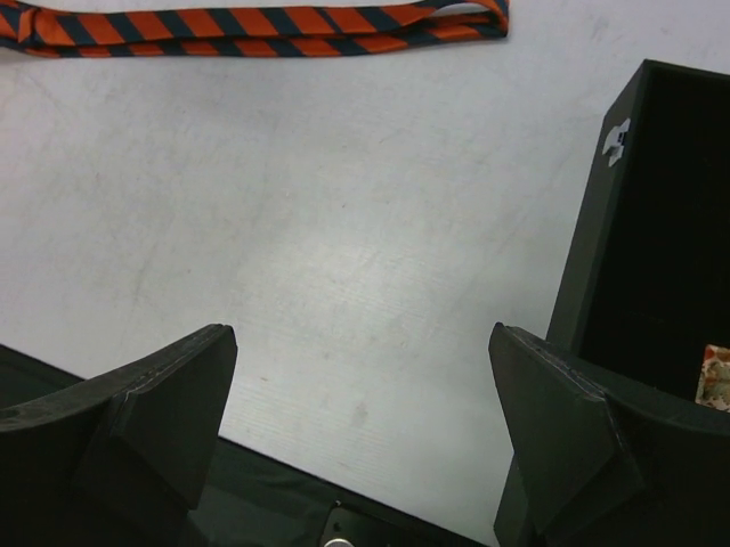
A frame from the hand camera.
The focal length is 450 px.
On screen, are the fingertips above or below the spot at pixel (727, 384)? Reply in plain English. The fingertips appear above the spot at pixel (727, 384) in the picture.
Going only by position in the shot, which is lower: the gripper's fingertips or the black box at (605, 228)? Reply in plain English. In the shot, the gripper's fingertips appear lower than the black box at (605, 228).
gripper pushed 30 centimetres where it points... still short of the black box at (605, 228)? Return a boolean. False
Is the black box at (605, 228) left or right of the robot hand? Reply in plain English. Aligning the TCP with the black box at (605, 228) requires a shift to the right.
